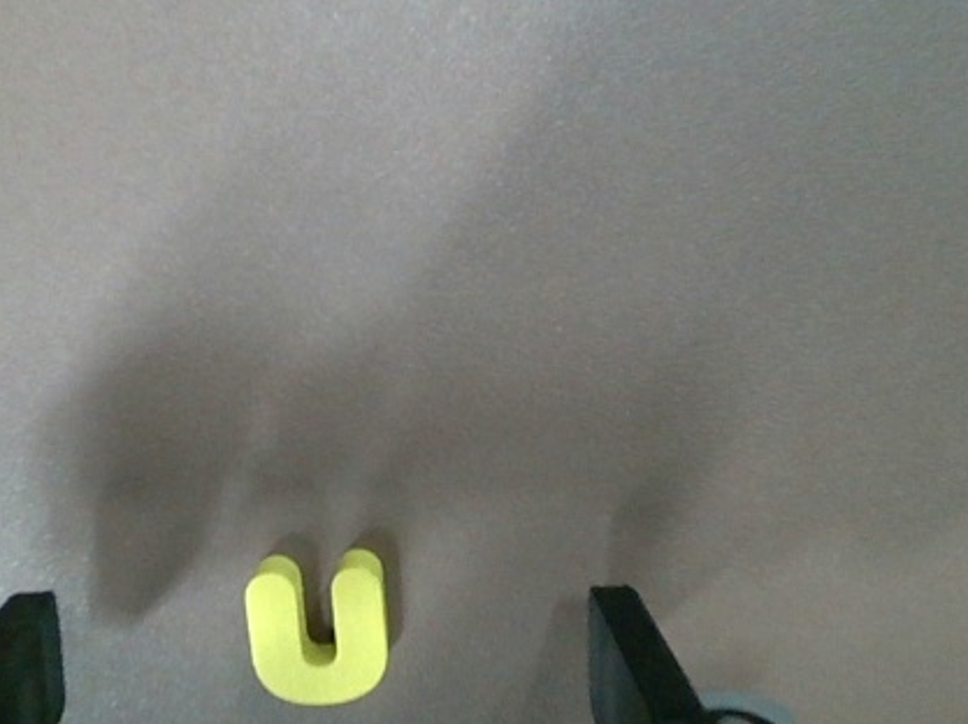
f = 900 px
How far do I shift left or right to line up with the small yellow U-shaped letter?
3mm left

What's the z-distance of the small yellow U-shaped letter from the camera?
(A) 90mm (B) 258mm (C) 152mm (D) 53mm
C

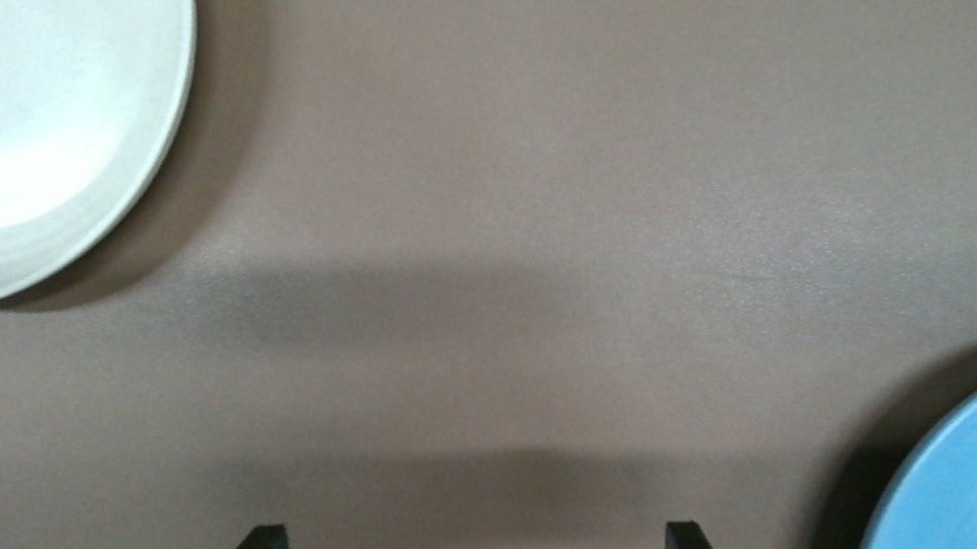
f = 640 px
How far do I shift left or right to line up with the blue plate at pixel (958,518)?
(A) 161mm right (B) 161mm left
A

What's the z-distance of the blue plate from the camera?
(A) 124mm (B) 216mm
B

